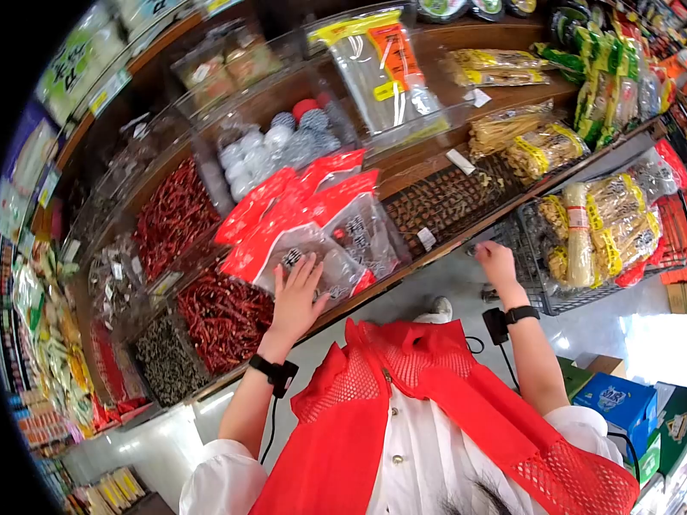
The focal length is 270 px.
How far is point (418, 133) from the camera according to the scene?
558 mm

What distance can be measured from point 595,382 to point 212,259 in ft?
5.23

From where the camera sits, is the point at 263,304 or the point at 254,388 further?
the point at 263,304

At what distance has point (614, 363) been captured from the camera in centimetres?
99.4

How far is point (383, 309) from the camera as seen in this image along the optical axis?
1314mm

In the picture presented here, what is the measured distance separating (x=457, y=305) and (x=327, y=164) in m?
1.19

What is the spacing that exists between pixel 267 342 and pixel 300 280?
5.01 inches

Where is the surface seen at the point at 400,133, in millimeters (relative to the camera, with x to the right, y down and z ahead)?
(113, -271, 522)

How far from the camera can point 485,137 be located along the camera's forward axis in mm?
630

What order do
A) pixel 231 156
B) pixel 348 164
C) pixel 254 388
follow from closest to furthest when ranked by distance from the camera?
pixel 254 388
pixel 348 164
pixel 231 156

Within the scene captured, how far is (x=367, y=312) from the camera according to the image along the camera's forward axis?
1331 millimetres

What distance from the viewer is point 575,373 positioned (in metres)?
0.86

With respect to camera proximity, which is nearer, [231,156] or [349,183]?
[349,183]

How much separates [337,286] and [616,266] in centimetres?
78.7

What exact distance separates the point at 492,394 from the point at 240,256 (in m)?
0.47

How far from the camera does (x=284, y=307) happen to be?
0.43m

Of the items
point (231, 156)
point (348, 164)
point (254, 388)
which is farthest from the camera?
point (231, 156)

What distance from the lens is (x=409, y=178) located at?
736mm

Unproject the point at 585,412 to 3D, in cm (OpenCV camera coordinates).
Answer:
(25.1, 16.7, 15.4)

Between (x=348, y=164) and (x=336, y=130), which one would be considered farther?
(x=336, y=130)

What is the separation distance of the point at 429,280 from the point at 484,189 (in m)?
0.72

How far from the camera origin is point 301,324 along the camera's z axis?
43.0 cm

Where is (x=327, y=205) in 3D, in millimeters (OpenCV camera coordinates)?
(-34, -102, 518)
